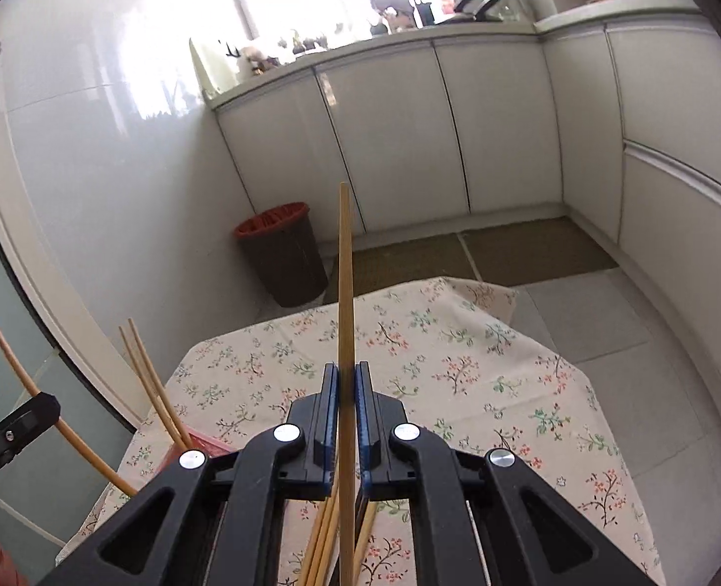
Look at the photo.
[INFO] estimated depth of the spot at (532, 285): 31 inches
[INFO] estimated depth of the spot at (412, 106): 34 inches
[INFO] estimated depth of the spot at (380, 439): 3 inches
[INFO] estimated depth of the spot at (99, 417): 13 inches
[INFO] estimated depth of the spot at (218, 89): 34 inches
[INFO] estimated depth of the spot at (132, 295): 21 inches
